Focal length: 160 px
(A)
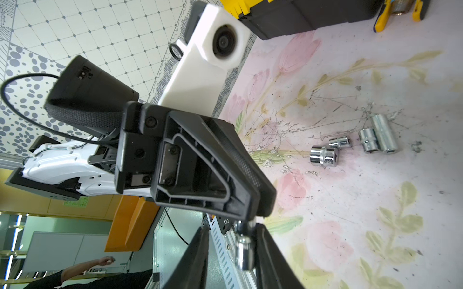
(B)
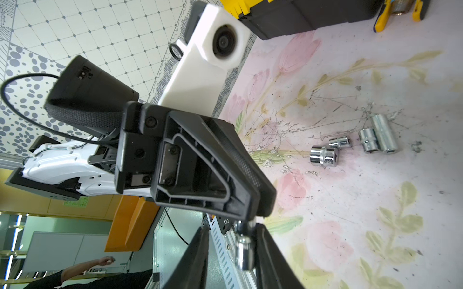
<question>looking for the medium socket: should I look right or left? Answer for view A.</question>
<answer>Right.</answer>
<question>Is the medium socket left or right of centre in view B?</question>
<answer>Right.</answer>
